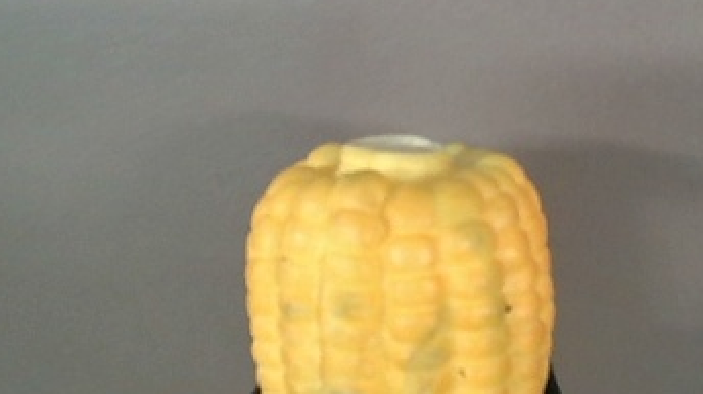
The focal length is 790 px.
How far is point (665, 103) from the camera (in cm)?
17.6
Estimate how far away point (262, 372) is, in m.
0.129
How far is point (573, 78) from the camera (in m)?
0.178
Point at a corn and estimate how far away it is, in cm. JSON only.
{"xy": [399, 270], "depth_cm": 11.9}
